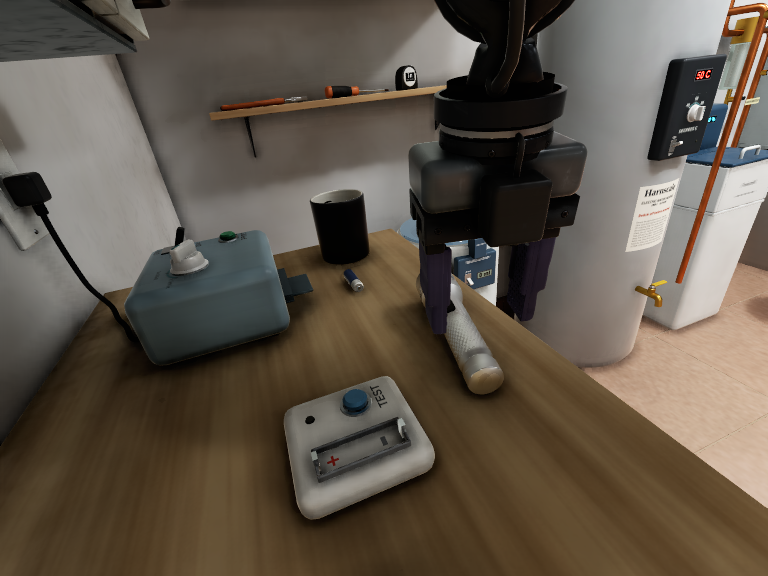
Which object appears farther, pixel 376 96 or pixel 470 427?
pixel 376 96

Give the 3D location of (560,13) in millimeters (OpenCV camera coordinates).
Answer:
(75, -116, 153)

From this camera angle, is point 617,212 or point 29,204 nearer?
point 29,204

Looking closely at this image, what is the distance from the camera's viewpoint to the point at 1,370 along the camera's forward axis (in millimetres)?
324

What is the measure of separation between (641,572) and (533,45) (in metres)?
0.259

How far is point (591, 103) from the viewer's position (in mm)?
1075

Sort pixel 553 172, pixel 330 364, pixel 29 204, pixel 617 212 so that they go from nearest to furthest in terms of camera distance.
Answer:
1. pixel 553 172
2. pixel 330 364
3. pixel 29 204
4. pixel 617 212

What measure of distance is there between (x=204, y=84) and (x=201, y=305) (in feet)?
3.307

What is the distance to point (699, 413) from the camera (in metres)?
1.253

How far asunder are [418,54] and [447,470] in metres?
1.355

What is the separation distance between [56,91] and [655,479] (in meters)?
0.881

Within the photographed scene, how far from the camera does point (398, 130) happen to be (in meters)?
1.318

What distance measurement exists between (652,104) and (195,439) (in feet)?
4.377

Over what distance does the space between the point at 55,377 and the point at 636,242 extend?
1486 mm

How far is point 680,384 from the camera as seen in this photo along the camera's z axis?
4.503 ft

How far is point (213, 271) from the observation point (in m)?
0.358

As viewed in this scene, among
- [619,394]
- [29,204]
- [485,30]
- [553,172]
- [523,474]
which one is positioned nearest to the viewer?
[485,30]

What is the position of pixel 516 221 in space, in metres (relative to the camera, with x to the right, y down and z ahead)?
(0.071, -0.036, 0.195)

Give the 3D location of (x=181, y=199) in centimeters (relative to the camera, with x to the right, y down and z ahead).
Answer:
(-64.9, -28.4, 116.4)

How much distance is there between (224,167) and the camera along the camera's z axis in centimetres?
116.9

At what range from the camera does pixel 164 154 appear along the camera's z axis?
3.603 ft

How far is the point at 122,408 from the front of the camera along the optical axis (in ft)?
1.061

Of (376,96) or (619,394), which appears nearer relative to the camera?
(376,96)
